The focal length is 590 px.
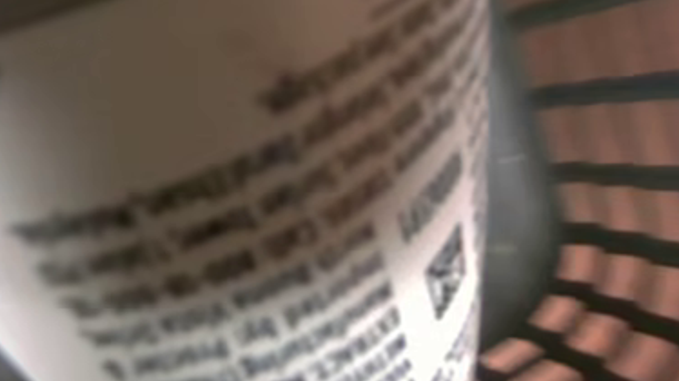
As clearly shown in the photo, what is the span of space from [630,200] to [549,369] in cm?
7.5

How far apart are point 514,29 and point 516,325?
0.424 feet

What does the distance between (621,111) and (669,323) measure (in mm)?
81

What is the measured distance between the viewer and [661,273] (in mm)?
226

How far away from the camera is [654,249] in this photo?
0.228 meters

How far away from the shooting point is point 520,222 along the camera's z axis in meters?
0.255

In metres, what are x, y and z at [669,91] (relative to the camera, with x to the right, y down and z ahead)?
(0.113, -0.034, 0.199)

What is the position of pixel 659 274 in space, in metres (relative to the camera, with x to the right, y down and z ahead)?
(0.124, 0.033, 0.227)

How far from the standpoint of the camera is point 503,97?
9.64 inches

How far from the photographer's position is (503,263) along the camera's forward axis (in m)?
0.256

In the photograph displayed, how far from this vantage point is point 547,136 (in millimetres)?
254

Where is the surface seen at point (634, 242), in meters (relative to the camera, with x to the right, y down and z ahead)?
(0.119, 0.021, 0.236)

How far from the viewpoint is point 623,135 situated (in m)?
0.225

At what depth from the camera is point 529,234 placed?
0.257 m

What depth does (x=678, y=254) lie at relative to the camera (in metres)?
0.219
